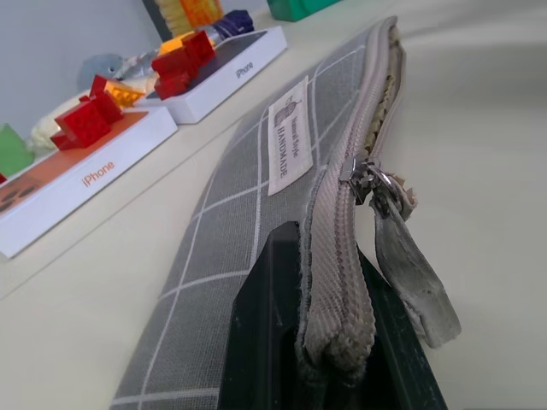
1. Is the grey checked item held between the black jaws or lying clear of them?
It is held between the black jaws.
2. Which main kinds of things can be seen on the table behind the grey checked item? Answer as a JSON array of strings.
["iPhone boxes", "toy bricks"]
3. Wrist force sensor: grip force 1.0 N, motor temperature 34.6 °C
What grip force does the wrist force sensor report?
1.0 N
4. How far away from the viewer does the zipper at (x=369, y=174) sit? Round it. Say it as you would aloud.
eight centimetres
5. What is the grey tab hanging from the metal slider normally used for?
Pulling the zip open or shut
